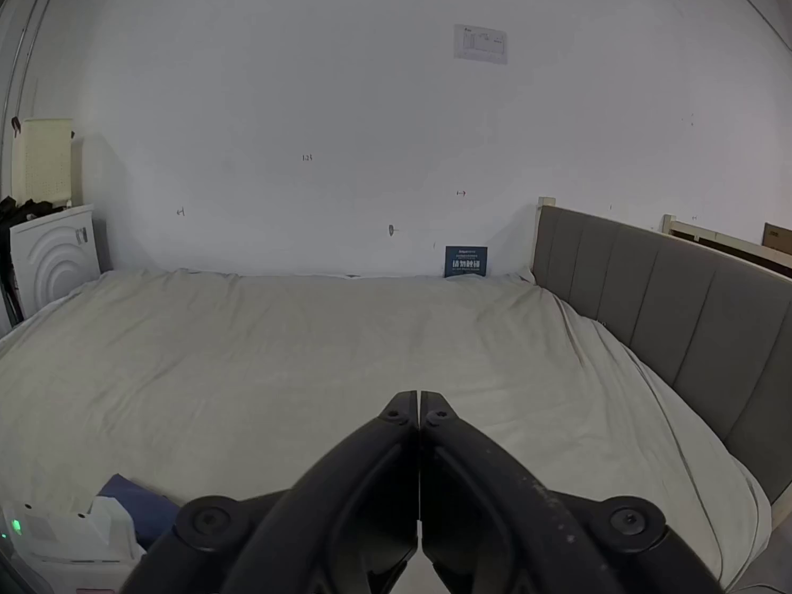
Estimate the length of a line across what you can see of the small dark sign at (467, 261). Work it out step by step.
Real size ≈ 17.5 cm
Edges: (445, 261), (486, 261)
Size in the image = 486 - 445 = 41 px
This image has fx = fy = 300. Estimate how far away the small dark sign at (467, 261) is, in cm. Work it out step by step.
Distance from the camera = focal length * real size / size in the image = 300 * 17.5 / 41 = 128.0 cm
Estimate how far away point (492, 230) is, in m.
1.232
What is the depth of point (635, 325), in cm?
56.6
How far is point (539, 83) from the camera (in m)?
1.080
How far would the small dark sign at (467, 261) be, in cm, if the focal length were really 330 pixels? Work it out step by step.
Distance from the camera = focal length * real size / size in the image = 330 * 17.5 / 41 = 140.9 cm
